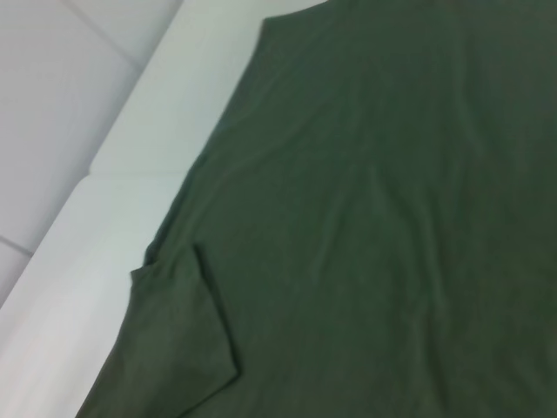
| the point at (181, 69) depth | 0.858 metres |
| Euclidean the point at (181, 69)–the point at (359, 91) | 0.406 metres |
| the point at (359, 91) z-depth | 0.552 metres |
